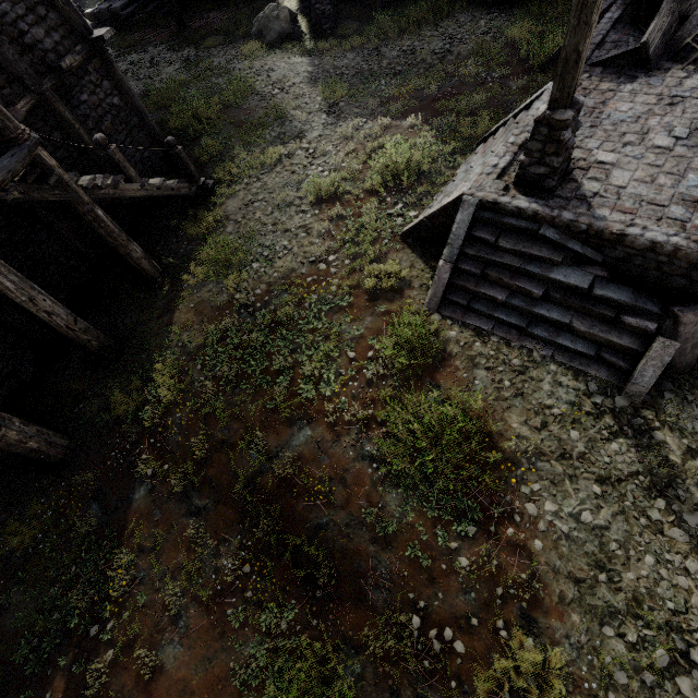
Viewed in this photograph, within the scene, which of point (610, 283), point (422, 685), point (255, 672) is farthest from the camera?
point (610, 283)

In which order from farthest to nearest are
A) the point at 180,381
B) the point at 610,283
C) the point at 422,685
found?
the point at 180,381 > the point at 610,283 > the point at 422,685

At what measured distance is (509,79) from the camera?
1099 centimetres

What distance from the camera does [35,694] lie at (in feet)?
18.0

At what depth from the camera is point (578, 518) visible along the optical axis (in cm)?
499

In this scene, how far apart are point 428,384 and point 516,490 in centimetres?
218

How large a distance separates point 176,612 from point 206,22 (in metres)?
27.2

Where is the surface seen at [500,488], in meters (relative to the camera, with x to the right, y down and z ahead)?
(2.33, 2.14, 5.38)

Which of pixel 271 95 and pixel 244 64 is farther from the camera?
pixel 244 64

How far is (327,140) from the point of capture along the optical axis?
11484 millimetres

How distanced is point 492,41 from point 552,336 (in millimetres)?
12418

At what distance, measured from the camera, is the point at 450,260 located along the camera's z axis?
683cm

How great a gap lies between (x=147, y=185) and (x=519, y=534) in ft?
36.4

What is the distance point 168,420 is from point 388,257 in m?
6.12

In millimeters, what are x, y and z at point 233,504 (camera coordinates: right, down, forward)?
(-2135, 2884, 6477)

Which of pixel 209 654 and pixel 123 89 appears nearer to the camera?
pixel 209 654

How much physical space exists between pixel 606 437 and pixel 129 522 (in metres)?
8.54

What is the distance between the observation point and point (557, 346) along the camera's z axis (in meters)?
6.22

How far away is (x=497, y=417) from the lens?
5.93 meters

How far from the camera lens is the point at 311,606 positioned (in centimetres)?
569

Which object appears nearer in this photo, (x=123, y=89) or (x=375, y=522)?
(x=375, y=522)

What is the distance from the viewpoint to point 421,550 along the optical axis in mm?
5234

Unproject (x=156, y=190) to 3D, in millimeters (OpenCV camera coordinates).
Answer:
(-5141, -4238, 9320)
